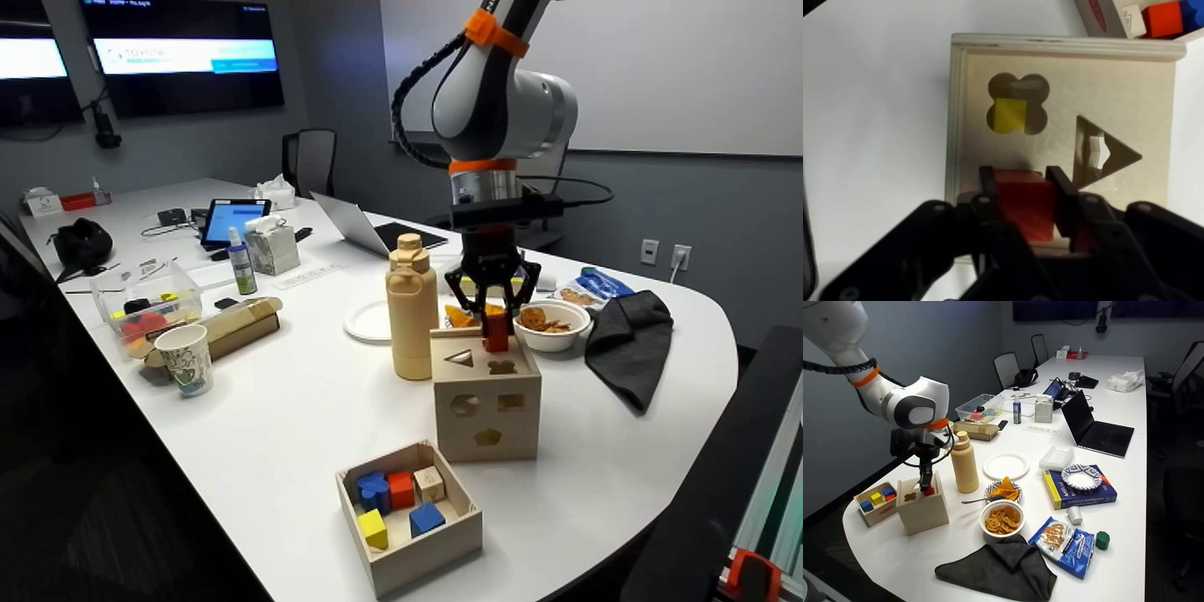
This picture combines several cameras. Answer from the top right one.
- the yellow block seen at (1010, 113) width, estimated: 2.1 cm
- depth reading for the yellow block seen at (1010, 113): 18.8 cm
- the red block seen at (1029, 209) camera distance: 14.4 cm
